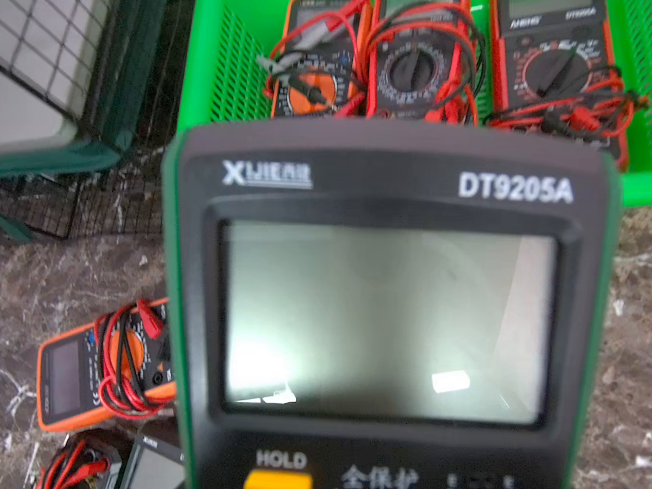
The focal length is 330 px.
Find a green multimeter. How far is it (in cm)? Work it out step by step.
Pixel: (391, 260)
Opposite edges: (173, 349), (598, 349)
Apparent size = 598 - 173 = 425 px
True size: about 8.2 cm
Distance from the camera = focal length * true size / apparent size = 330 * 8.2 / 425 = 6.4 cm
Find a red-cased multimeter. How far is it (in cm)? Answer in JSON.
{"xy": [553, 49], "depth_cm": 25.2}
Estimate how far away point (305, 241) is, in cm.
6.1
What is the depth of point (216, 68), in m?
0.259
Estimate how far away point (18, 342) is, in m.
0.367
